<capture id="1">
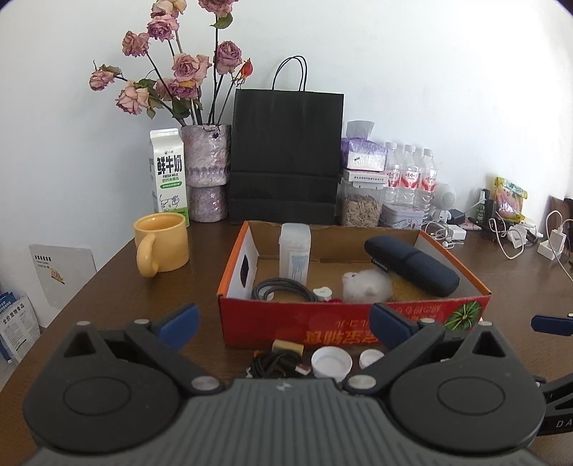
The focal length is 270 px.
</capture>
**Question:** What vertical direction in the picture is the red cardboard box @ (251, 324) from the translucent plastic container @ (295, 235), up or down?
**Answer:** Down

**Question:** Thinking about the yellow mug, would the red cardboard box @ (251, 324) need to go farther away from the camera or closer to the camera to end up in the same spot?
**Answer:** Farther

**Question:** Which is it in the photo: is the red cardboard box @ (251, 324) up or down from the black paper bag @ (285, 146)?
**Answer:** Down

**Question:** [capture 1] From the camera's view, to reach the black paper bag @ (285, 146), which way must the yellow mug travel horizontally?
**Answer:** Right

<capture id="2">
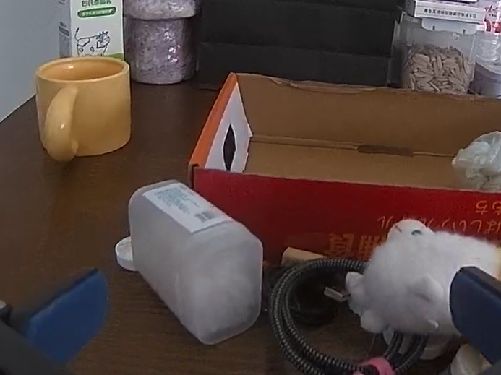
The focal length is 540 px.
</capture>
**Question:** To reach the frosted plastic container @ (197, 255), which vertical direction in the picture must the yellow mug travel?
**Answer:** Down

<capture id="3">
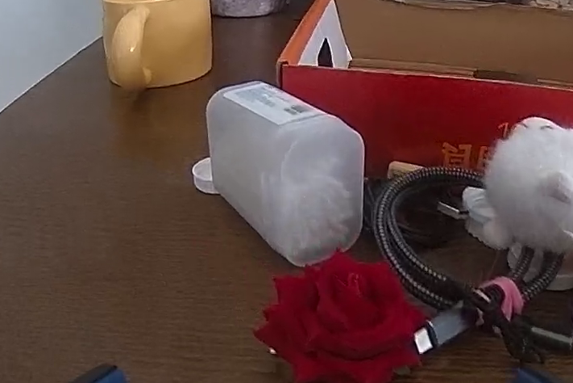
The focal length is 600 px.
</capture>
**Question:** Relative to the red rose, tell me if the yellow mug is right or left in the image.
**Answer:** Left

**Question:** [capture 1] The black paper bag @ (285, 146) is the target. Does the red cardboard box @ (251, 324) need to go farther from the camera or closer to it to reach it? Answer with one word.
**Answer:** Farther

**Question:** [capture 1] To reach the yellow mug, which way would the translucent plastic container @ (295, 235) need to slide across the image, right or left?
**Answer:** Left

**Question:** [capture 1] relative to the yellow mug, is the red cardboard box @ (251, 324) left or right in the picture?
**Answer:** Right

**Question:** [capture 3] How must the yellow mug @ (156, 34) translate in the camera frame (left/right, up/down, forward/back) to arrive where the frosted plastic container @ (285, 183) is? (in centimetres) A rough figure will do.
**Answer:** 12 cm right, 14 cm down, 20 cm back

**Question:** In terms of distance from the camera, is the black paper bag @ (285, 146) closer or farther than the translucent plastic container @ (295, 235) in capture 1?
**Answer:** Farther

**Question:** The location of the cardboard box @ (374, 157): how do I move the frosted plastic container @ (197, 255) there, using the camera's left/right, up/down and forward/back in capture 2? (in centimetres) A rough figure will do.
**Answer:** 14 cm right, 4 cm up, 28 cm forward

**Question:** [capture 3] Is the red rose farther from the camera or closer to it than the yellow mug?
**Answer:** Closer

